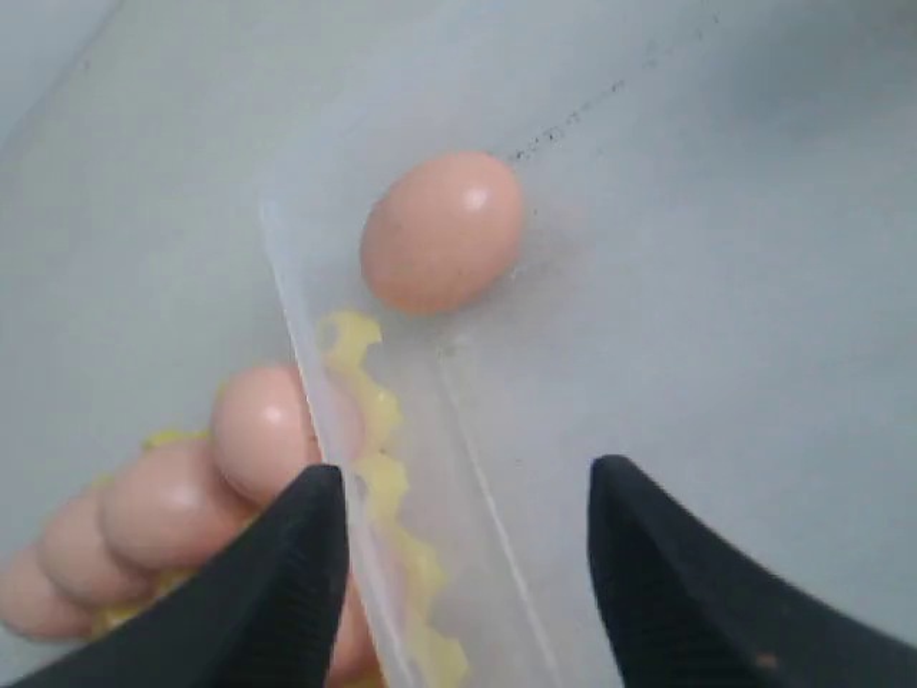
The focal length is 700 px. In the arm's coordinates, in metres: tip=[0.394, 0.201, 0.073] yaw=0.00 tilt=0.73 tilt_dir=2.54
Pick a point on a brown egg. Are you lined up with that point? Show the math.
Brown egg: at (444, 232)
Going straight down, the gripper lands at: (657, 452)
Gap right in the picture ~ -0.047 m
Gap up in the picture ~ 0.059 m
Picture right, in the arm's axes = (cos(yaw), sin(yaw)) = (cos(0.00), sin(0.00)) = (1.000, 0.000)
Picture up, in the arm's axes = (-sin(yaw), cos(yaw)) = (0.000, 1.000)
Move = gap right * picture right + gap up * picture up = -0.047 * (1.000, 0.000) + 0.059 * (0.000, 1.000) = (-0.047, 0.059) m
Goal = tip + move = (0.394, 0.201) + (-0.047, 0.059) = (0.347, 0.260) m
Distance to move = sqrt((-0.047)**2 + 0.059**2) = 0.075 m
Lined up (within 0.02 m)? 0.075 >= 0.02, so no
